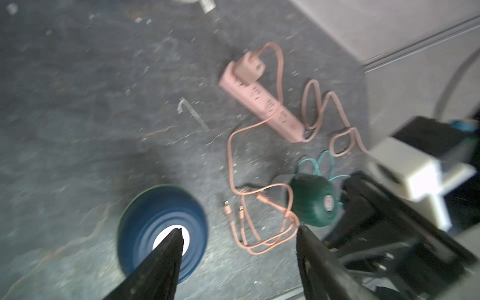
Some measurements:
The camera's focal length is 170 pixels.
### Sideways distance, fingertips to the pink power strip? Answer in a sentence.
The left/right gap between the gripper fingers and the pink power strip measures 4.8 cm to the right.

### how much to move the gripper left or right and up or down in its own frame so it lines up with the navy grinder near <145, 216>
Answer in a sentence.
To center the navy grinder near <145, 216> on the tool axis, the gripper moves 8.2 cm to the left and 3.1 cm down.

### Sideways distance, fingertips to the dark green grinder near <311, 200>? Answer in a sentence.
The left/right gap between the gripper fingers and the dark green grinder near <311, 200> measures 12.2 cm to the right.

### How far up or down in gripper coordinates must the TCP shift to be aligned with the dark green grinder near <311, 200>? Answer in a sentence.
In the gripper's frame, the vertical correction needed to align with the dark green grinder near <311, 200> is 11.8 cm down.

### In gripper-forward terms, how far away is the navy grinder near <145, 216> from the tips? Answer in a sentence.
The forward offset of the navy grinder near <145, 216> from the gripper's fingertips along the approach axis is 4.2 cm.

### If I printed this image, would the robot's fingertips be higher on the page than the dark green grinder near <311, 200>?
No.

